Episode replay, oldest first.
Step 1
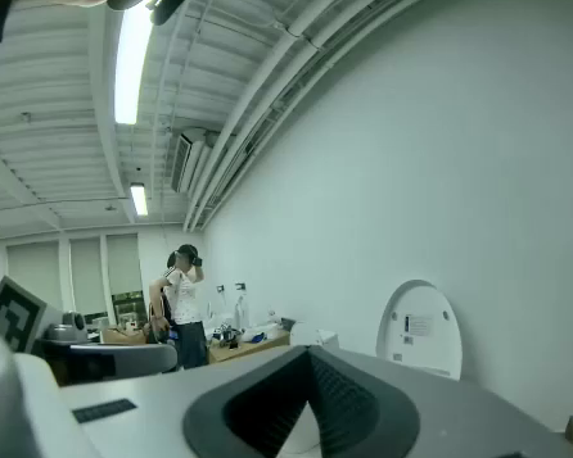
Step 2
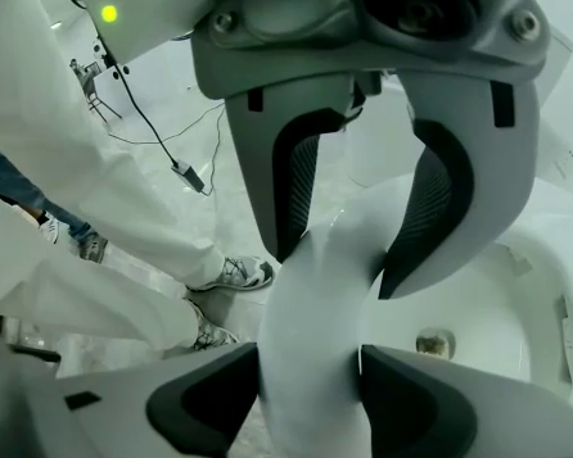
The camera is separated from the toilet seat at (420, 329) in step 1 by 0.73 metres.
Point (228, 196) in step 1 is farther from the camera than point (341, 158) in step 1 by 1.77 metres.
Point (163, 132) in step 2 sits 1.30 metres from the camera.
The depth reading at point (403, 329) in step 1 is 0.80 metres.
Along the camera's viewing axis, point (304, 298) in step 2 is 0.09 metres out.
